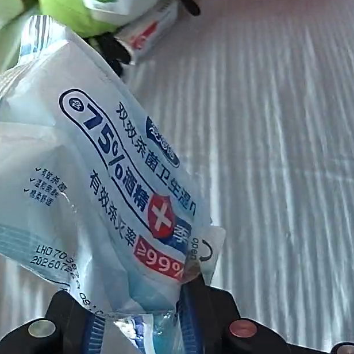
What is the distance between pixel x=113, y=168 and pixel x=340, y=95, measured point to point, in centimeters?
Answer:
Around 25.7 cm
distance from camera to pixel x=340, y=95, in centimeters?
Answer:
Around 27.8 cm
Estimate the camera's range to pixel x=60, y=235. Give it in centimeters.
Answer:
Around 7.5 cm
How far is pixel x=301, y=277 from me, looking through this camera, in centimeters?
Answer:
Around 21.0 cm
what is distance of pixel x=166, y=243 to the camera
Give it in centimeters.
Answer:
Around 9.7 cm
